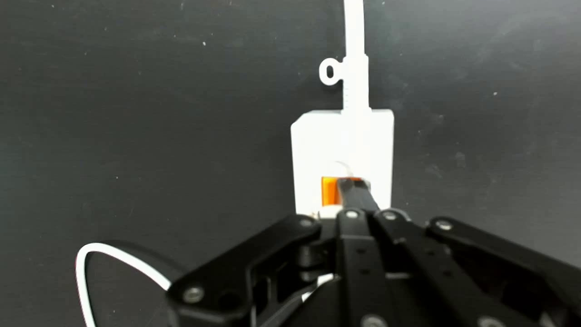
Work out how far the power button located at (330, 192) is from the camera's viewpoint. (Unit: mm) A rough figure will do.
Somewhere near 170 millimeters.

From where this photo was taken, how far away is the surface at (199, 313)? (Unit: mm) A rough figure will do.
It's roughly 80 millimeters from the lens.

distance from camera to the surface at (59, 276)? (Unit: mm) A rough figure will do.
The camera is 342 millimeters from the surface at (59, 276).

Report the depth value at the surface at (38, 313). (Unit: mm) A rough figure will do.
Its depth is about 375 millimeters.

